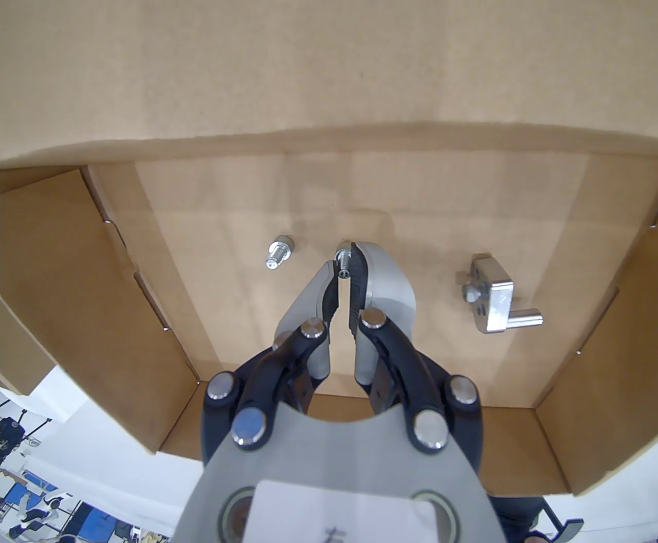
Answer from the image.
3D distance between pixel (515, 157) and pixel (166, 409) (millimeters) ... 283
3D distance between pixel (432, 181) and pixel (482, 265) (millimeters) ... 51
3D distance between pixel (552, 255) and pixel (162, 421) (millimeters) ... 289
